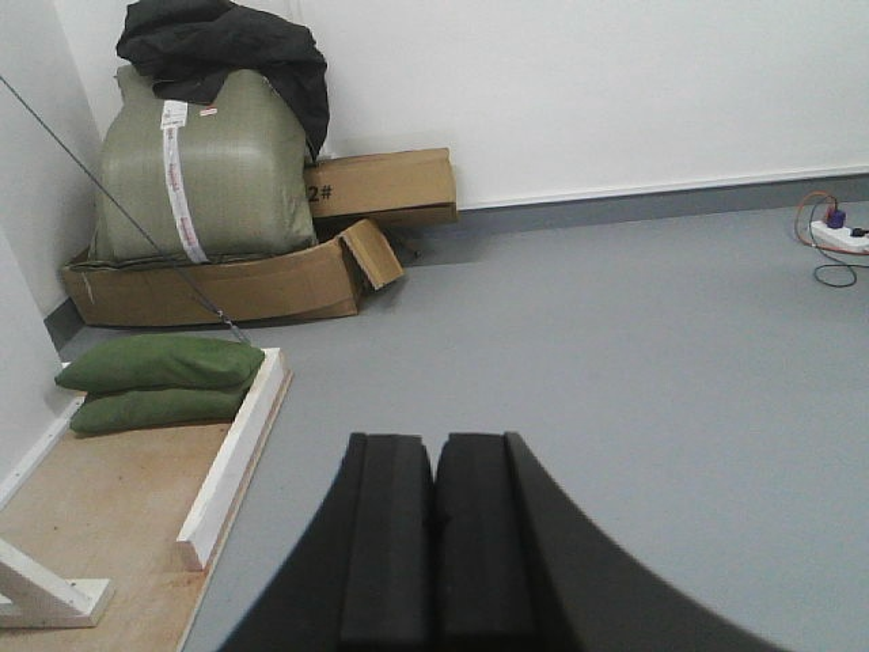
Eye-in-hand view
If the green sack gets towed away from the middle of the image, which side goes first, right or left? left
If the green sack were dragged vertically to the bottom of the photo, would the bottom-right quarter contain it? no
